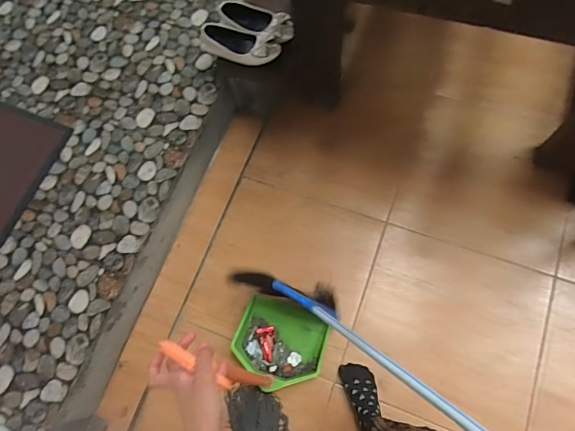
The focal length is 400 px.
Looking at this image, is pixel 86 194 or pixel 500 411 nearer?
pixel 500 411

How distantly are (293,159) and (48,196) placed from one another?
0.758 metres

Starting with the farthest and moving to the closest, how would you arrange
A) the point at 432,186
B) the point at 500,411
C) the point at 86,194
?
the point at 432,186 → the point at 86,194 → the point at 500,411

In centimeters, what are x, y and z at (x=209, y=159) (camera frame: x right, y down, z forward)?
(-25.8, -18.4, 132.2)

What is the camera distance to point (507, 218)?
1221mm

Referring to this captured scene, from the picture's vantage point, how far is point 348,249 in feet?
4.075

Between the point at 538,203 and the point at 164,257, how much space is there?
45.09 inches

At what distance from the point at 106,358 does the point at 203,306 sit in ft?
0.963

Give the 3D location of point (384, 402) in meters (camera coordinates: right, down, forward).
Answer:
(0.254, 0.492, 1.058)

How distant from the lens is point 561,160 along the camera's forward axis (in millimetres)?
1168

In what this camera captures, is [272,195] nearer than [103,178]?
No

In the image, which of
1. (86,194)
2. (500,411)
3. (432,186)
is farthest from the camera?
(432,186)

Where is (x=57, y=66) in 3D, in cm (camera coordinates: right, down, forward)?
(-77.3, -49.9, 134.7)

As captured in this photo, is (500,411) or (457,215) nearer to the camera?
(500,411)

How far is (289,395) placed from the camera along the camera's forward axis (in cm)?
111.4

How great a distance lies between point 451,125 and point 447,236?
372 millimetres

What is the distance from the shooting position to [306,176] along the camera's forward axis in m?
1.345

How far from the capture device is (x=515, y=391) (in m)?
1.054

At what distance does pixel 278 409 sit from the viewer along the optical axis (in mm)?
1100

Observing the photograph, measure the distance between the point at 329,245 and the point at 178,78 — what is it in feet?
2.328

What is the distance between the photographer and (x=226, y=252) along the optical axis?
125.2cm

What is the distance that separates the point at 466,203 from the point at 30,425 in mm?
1348

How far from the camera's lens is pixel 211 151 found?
1.313 meters
